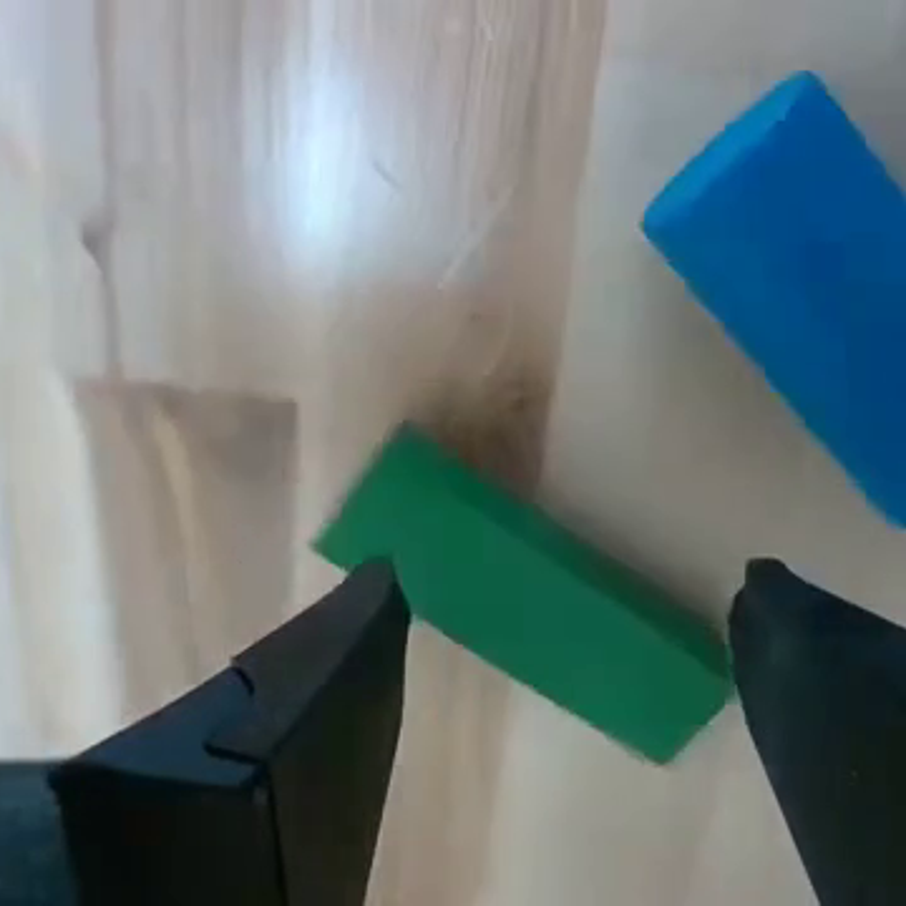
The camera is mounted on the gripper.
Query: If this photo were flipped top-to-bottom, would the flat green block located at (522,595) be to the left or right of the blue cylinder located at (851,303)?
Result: Left
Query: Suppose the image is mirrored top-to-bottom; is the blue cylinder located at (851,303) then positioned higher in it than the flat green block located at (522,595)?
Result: No
